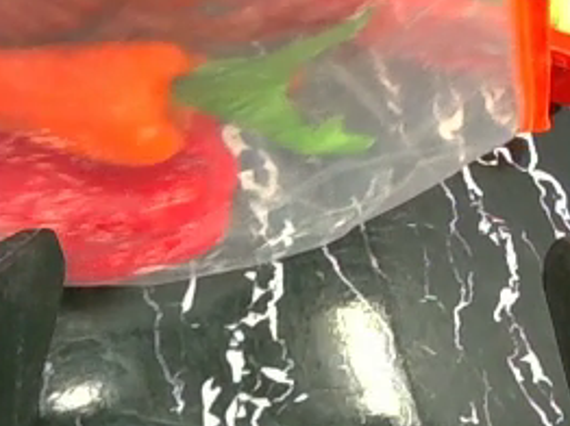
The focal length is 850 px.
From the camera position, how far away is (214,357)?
0.395 m

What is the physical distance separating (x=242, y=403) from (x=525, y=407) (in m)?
0.159

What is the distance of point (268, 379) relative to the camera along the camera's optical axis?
1.317 feet

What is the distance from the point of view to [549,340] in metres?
0.470

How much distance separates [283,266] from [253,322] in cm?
3.3

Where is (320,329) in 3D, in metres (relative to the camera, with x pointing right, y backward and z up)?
(0.018, -0.419, -0.056)

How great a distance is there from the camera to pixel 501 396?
44.9 centimetres

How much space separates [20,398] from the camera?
0.445 feet

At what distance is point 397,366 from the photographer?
429 millimetres

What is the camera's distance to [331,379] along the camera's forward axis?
1.358 feet

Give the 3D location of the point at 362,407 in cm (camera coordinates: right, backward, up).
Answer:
(3.8, -41.7, -9.4)

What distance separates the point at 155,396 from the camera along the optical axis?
380 mm

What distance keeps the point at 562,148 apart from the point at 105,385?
30.5 cm

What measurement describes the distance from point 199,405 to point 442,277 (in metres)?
0.149

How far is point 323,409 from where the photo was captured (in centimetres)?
40.9

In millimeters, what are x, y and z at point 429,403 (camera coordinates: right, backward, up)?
(73, -431, -95)
